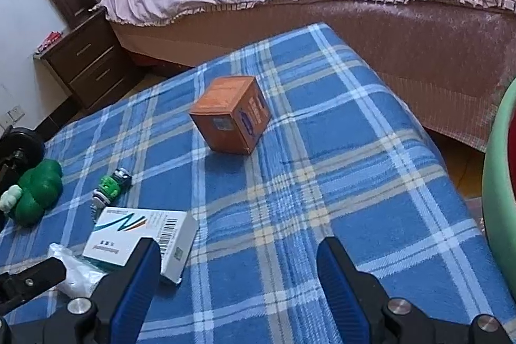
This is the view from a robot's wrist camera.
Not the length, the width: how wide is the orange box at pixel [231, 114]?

6.0 centimeters

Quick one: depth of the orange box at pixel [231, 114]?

23.7 centimeters

